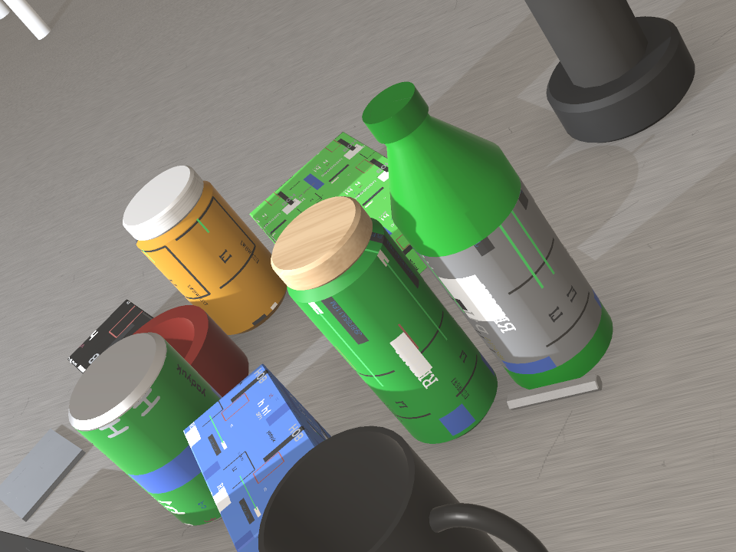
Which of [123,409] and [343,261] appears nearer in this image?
[343,261]

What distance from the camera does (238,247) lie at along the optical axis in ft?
2.61

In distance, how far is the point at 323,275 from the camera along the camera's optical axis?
0.55m

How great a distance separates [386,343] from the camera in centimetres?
56.9

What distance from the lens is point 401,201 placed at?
0.55 m

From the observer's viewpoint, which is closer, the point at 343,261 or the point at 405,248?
the point at 343,261

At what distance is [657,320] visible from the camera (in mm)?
597

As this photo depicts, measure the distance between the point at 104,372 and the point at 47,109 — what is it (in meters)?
0.99

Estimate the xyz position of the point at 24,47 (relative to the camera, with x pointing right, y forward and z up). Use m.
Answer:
(-0.597, 1.913, 0.396)

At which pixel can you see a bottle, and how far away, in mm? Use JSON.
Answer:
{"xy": [487, 243], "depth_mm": 544}

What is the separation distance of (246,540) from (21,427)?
17.62 inches

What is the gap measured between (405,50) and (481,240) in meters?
0.52

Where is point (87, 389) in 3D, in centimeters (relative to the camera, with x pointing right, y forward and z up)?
(-16.9, 66.4, -6.9)

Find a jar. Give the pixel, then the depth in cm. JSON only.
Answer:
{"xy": [384, 320], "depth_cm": 56.2}

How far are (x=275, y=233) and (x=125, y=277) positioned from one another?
251 millimetres

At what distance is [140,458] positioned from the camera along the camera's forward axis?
64.9 centimetres

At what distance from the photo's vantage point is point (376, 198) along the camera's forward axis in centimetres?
77.6

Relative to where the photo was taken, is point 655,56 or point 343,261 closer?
point 343,261

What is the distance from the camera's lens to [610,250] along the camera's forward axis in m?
0.66
